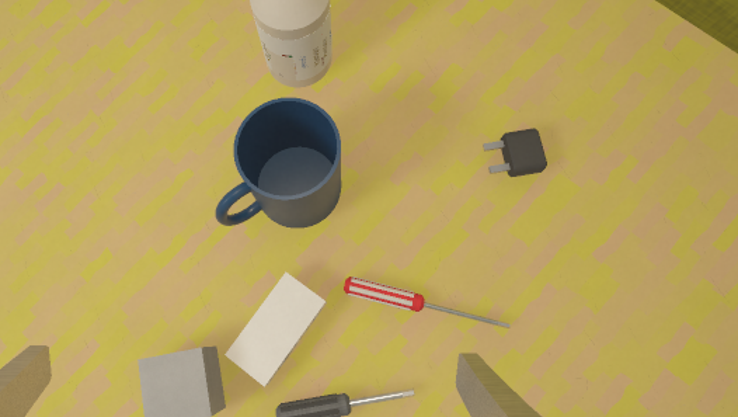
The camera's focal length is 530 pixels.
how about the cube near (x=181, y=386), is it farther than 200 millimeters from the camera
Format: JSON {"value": true}
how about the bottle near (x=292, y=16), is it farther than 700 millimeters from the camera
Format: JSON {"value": false}
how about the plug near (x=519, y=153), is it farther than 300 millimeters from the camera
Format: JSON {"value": true}
